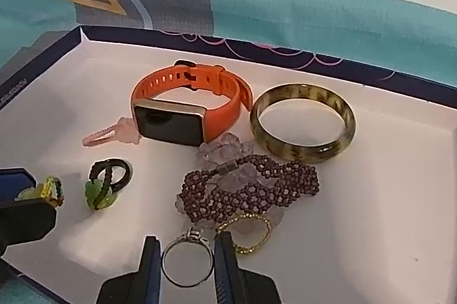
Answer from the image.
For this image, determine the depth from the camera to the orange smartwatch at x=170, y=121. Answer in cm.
Roughly 20.6 cm.

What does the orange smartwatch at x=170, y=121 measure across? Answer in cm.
6.8 cm or so.

